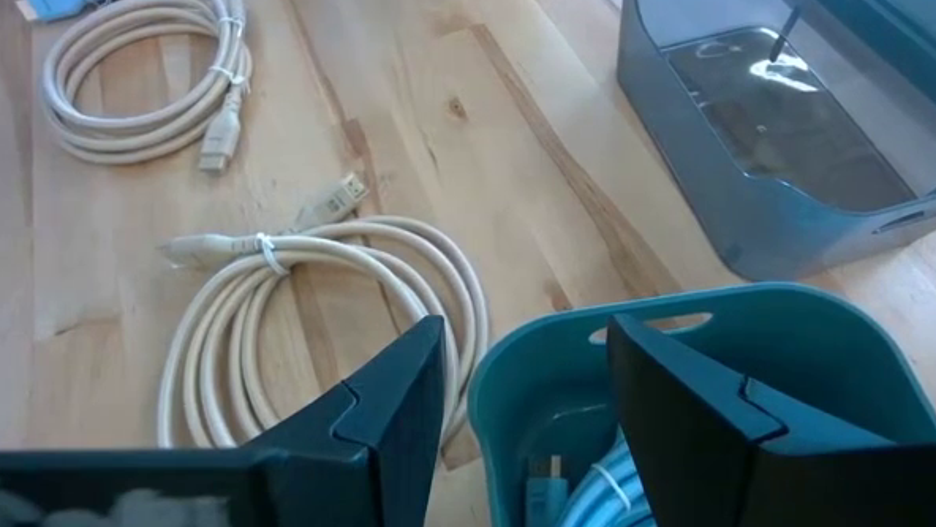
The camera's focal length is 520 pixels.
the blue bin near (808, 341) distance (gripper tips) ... 14cm.
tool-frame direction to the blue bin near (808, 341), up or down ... Down.
